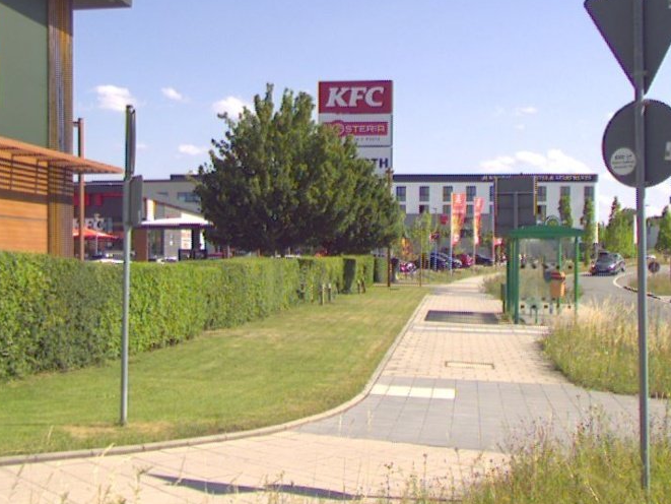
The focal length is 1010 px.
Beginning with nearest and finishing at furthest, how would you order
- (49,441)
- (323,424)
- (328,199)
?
(49,441) → (323,424) → (328,199)

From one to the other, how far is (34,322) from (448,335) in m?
10.9

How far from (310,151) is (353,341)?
1275cm

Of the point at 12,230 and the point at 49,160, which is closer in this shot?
the point at 12,230

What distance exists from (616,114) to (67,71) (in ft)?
74.9

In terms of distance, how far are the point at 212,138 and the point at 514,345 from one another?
15041 millimetres

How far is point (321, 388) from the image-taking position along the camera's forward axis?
41.6 ft

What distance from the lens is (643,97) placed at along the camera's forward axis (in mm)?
7290

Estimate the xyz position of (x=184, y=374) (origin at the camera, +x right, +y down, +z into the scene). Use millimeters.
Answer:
(-2120, 1631, 13814)

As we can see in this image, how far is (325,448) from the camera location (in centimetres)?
887

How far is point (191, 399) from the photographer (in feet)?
37.2

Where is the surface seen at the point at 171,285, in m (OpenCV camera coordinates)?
(-2.90, 0.55, 17.47)

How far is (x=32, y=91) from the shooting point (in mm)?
25695

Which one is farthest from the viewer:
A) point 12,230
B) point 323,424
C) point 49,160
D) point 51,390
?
point 49,160

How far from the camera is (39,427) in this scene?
8.92 m

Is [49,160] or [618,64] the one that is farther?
[49,160]

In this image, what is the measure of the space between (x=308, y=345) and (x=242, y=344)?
1.20 metres

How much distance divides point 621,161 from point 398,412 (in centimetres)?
497

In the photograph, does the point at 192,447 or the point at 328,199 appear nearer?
the point at 192,447

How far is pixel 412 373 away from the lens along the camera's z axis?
15301 mm

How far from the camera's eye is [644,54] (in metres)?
7.28

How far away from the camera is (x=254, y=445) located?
29.0ft

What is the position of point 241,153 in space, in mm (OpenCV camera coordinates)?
(-3120, -3051, 32799)
